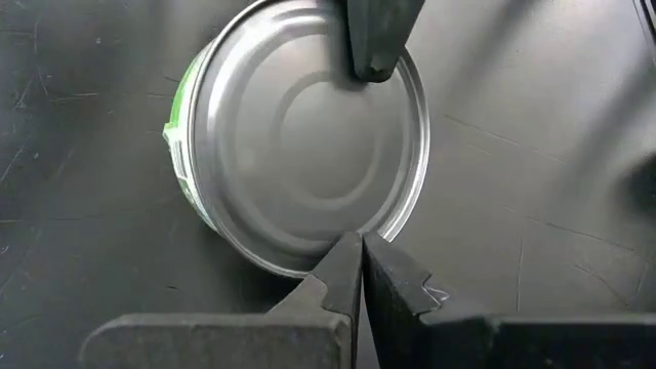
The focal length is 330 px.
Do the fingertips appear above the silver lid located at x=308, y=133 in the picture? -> No.
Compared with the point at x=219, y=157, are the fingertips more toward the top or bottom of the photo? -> Bottom.
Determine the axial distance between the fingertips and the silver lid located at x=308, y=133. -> Approx. 1.6 cm.
